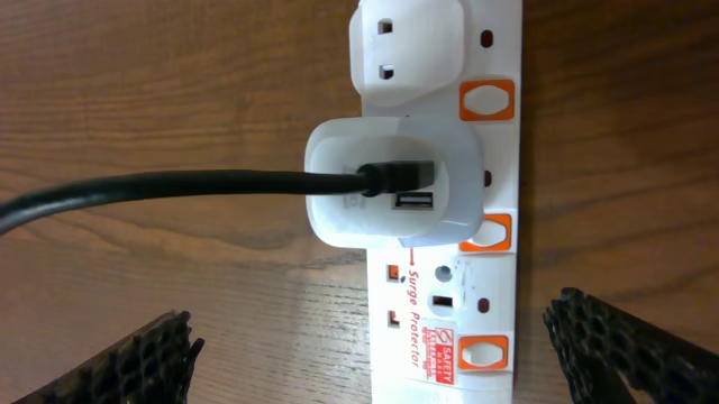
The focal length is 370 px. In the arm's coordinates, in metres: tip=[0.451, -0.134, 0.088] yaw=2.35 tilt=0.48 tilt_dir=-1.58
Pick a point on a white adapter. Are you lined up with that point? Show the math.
White adapter: at (428, 217)
Where the gripper would land: (412, 264)
Offset right in the picture: about 0.012 m
Offset up in the picture: about 0.026 m
Picture right, in the arm's axes = (cos(yaw), sin(yaw)) = (cos(2.35), sin(2.35)) = (-0.703, 0.711)
Picture up, in the arm's axes = (-sin(yaw), cos(yaw)) = (-0.711, -0.703)
Move = offset right * picture right + offset up * picture up = 0.012 * (-0.703, 0.711) + 0.026 * (-0.711, -0.703) = (-0.027, -0.010) m
New position = tip + move = (0.451, -0.134) + (-0.027, -0.010) = (0.424, -0.144) m
Distance to move = sqrt((-0.027)^2 + (-0.010)^2) = 0.029 m
Lined up (within 0.02 m)? 0.029 >= 0.02, so no
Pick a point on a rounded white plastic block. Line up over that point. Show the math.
Rounded white plastic block: at (406, 31)
Where the gripper would land: (412, 264)
Offset right in the picture: about -0.003 m
Offset up in the picture: about 0.098 m
Picture right, in the arm's axes = (cos(yaw), sin(yaw)) = (cos(2.35), sin(2.35)) = (-0.703, 0.711)
Picture up, in the arm's axes = (-sin(yaw), cos(yaw)) = (-0.711, -0.703)
Move = offset right * picture right + offset up * picture up = -0.003 * (-0.703, 0.711) + 0.098 * (-0.711, -0.703) = (-0.068, -0.071) m
New position = tip + move = (0.451, -0.134) + (-0.068, -0.071) = (0.383, -0.205) m
Distance to move = sqrt((-0.068)^2 + (-0.071)^2) = 0.098 m
Lined up already (within 0.02 m)? 0.098 >= 0.02, so no
